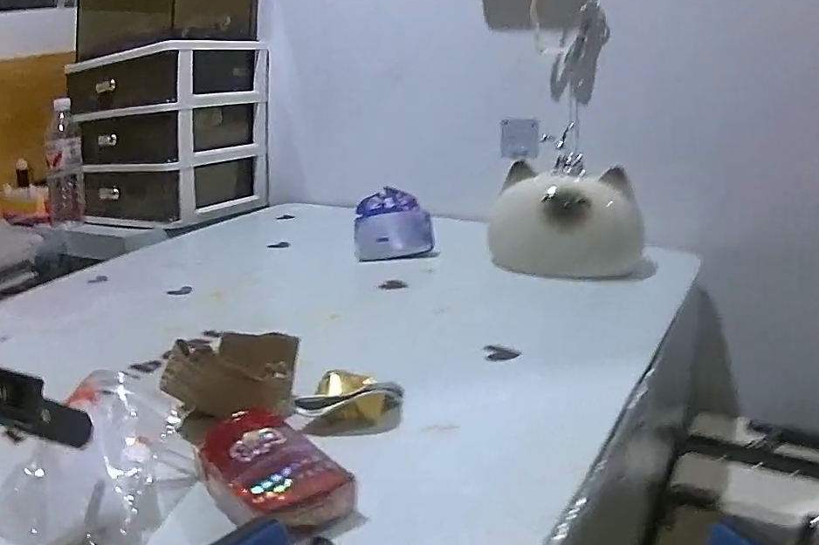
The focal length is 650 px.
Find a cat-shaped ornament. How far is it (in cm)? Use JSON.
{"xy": [554, 222], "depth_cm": 67.8}
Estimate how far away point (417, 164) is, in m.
0.953
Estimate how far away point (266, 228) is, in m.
0.893
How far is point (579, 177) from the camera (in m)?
0.688
